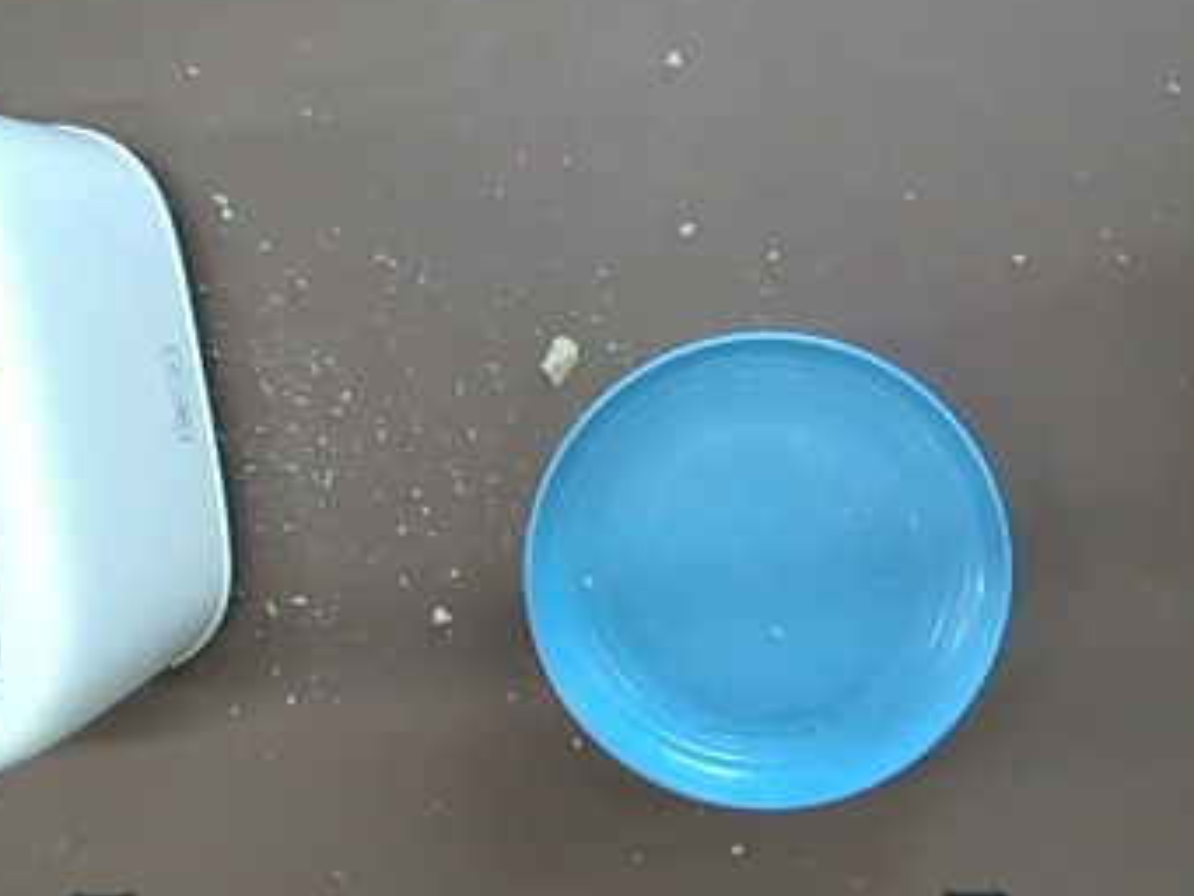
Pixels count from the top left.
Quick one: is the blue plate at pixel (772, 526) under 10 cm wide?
No.

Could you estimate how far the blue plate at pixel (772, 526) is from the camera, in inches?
About 22.4 in from the camera.

